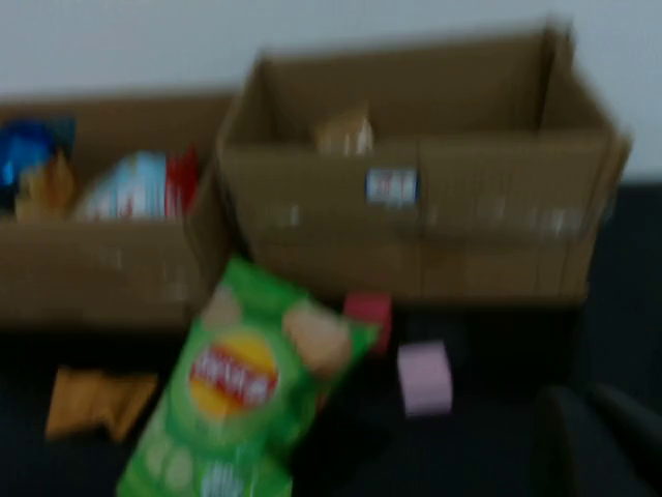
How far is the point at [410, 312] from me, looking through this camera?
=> Roughly 57.2cm from the viewpoint.
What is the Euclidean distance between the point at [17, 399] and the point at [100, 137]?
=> My estimate is 28.4cm.
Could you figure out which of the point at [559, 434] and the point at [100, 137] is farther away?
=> The farther one is the point at [100, 137].
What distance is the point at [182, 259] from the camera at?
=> Looks like 51.0cm.
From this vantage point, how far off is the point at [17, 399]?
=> Around 54.1cm.
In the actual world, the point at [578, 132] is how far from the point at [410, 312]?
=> They're about 20.6cm apart.
